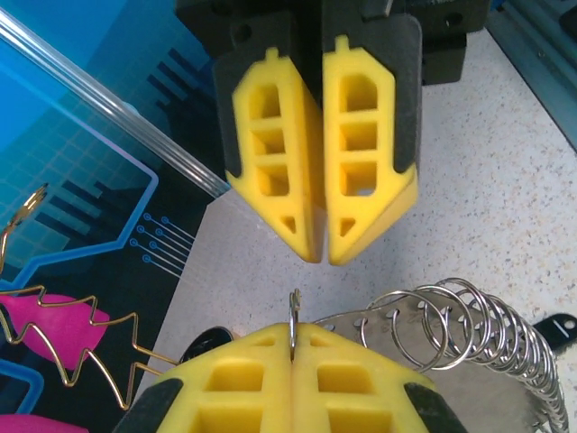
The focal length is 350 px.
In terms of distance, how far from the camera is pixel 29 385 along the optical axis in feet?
1.704

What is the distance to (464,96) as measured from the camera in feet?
1.475

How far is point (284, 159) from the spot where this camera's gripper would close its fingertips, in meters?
0.053

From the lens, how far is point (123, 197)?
75.6cm

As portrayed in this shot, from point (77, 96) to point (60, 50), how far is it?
0.093 meters

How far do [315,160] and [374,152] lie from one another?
0.030 meters

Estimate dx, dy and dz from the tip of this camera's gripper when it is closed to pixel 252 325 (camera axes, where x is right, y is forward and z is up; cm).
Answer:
(-5.1, 39.8, -11.8)

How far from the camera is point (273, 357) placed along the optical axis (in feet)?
0.238

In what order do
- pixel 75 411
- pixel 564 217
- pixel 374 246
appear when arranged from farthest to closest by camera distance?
1. pixel 75 411
2. pixel 374 246
3. pixel 564 217

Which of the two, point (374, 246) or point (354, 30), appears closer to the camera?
point (354, 30)

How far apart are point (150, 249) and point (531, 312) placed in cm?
69.0

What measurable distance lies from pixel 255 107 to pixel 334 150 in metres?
0.030

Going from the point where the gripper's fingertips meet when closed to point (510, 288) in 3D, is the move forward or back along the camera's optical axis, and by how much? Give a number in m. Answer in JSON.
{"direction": "forward", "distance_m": 0.184}

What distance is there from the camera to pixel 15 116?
657 millimetres

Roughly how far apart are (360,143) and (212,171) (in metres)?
0.863

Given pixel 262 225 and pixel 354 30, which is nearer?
pixel 354 30

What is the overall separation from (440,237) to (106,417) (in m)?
0.592

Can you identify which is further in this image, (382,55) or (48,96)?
(48,96)

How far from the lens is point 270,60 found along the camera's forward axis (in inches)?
4.05

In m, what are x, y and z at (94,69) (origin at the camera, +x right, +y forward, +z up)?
(-0.421, 0.753, 0.317)

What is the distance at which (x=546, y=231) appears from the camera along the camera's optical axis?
0.282 m

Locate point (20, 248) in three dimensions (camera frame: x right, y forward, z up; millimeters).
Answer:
(-449, 581, -54)

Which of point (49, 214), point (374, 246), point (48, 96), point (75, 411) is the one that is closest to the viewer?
point (374, 246)

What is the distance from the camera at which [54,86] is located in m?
0.735

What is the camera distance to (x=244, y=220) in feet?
2.316

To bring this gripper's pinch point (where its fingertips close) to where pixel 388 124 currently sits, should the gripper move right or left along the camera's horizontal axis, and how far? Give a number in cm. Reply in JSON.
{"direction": "right", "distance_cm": 2.5}

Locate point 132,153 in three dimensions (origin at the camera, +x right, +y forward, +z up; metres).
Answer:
(-0.364, 0.813, 0.145)
